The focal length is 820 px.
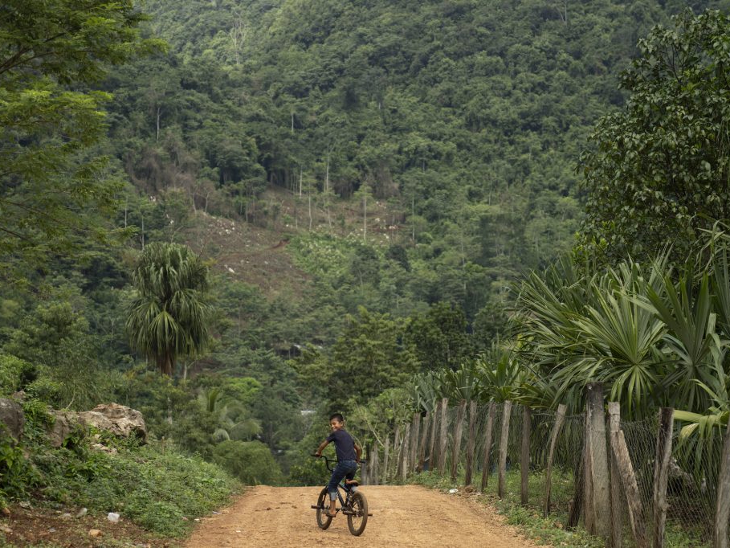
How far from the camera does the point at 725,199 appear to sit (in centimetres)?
1201

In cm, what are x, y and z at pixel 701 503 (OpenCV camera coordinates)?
(325, 221, 799)

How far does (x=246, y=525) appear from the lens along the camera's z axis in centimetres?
1083

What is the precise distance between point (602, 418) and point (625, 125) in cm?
625

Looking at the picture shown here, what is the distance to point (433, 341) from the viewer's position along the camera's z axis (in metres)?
43.4

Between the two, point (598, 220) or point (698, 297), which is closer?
point (698, 297)

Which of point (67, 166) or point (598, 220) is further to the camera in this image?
point (598, 220)

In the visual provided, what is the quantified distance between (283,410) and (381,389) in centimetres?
2235

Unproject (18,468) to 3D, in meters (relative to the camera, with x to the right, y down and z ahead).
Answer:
(-3.68, 2.07, 8.69)

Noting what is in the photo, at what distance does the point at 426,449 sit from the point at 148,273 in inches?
576

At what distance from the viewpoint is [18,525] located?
7.95m

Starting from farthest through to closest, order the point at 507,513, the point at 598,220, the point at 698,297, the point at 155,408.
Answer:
the point at 155,408
the point at 598,220
the point at 507,513
the point at 698,297

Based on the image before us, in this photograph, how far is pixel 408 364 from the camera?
40.1 m

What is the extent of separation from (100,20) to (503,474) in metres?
8.64

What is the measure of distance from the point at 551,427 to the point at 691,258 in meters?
3.09

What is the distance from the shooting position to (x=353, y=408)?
35.4 m

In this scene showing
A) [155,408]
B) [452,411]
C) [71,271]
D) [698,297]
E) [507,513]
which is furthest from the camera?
[71,271]

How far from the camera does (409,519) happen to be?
11306mm

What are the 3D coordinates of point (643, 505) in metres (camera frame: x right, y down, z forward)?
(2.92, 2.42, 8.65)

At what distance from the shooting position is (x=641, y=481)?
8554 mm

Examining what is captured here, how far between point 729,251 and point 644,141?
2535 millimetres

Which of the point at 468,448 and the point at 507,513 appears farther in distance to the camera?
the point at 468,448

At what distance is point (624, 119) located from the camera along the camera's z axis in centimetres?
1403
